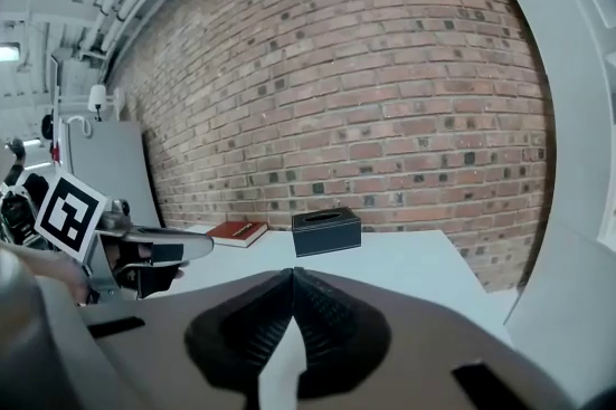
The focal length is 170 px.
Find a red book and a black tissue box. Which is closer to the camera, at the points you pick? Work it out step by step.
Red book: at (237, 230), depth ≈ 66.7 cm
Black tissue box: at (327, 230), depth ≈ 46.3 cm
Depths: 46.3 < 66.7
Closer to the camera: black tissue box
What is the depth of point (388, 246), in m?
0.448
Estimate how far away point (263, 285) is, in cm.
8.4
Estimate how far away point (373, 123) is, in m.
0.494
